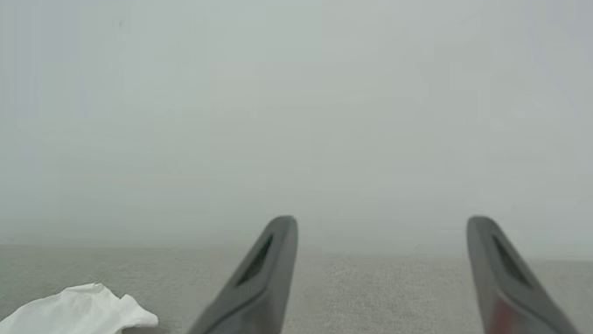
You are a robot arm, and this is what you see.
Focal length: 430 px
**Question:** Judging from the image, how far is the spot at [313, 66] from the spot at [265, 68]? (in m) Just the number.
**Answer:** 0.067

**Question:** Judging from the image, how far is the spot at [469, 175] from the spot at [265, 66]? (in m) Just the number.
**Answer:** 0.319

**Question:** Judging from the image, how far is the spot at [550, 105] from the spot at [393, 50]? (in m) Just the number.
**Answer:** 0.218

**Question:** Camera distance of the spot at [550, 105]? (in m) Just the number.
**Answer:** 0.520

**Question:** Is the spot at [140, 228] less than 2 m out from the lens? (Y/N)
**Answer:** Y

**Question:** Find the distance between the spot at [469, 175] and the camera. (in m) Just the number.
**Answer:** 0.581

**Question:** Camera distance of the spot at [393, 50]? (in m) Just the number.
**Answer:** 0.557

